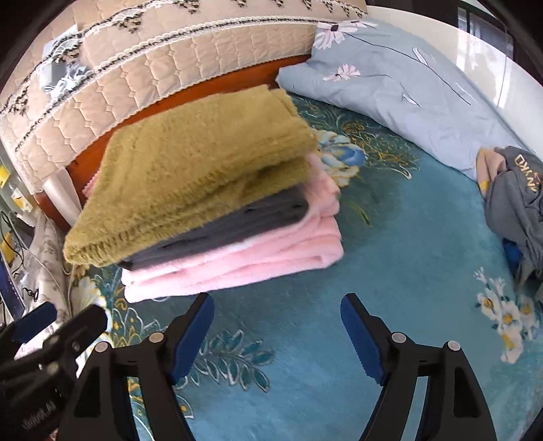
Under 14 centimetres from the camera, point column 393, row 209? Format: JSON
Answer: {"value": false}
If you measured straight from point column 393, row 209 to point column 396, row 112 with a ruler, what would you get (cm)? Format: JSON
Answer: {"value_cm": 29.7}
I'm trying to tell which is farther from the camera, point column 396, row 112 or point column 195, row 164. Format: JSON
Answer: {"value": "point column 396, row 112"}
